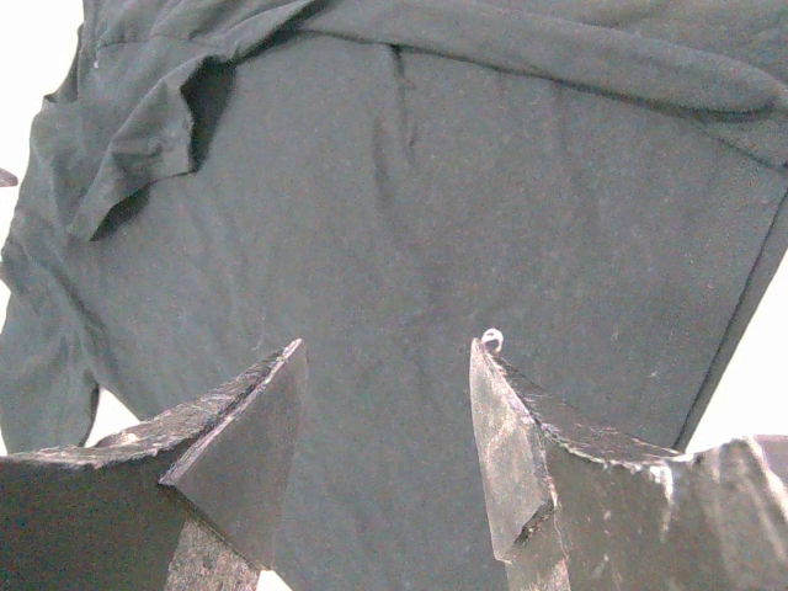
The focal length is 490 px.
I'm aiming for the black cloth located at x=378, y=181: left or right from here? Going by the photo, left.
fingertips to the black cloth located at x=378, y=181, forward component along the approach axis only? I'd say 7.4 inches.
